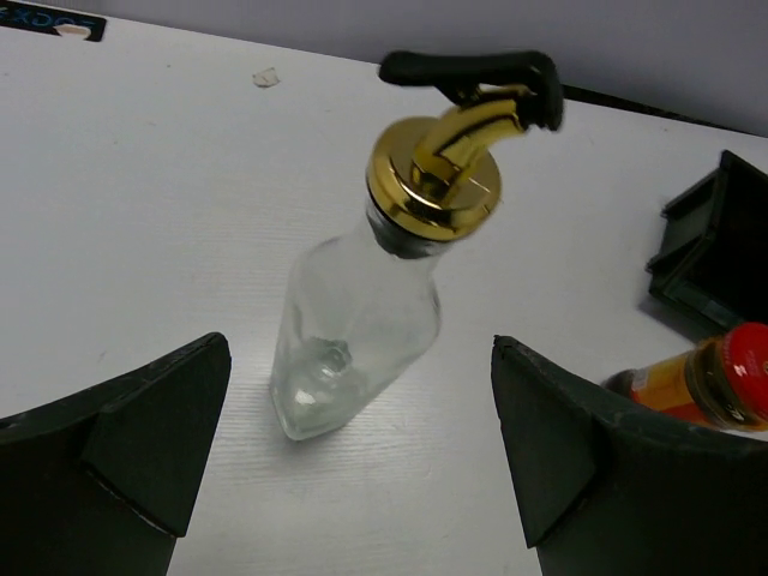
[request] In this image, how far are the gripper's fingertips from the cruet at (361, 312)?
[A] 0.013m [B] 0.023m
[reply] [B] 0.023m
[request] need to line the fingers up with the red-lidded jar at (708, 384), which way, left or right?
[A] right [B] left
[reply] [A] right
